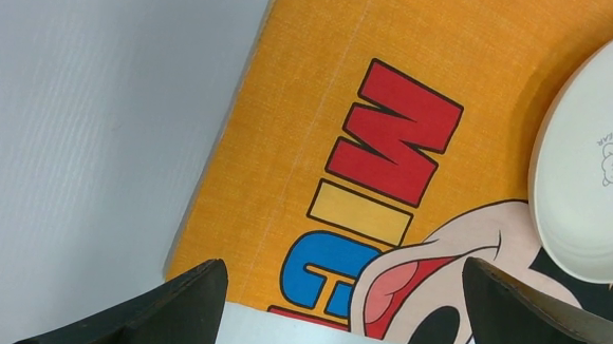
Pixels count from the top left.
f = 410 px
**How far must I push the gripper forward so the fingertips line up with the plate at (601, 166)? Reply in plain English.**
The gripper's remaining advance to be level with the plate at (601, 166) is 15.6 centimetres.

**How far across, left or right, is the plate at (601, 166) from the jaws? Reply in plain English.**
Measured sideways from the fingers, the position of the plate at (601, 166) is 20.3 centimetres to the right.

